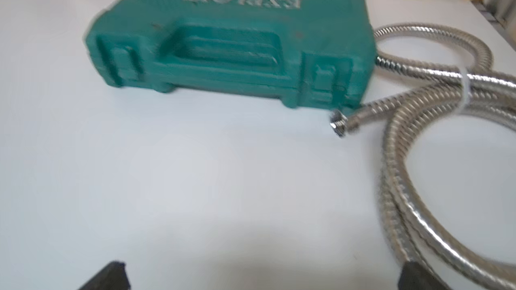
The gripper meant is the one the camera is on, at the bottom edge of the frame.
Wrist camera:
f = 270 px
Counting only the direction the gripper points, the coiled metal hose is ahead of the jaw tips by 149 millimeters.
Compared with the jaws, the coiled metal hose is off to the right.
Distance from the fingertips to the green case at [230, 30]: 202 millimeters.
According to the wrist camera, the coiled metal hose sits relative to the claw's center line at 1 millimeter up.
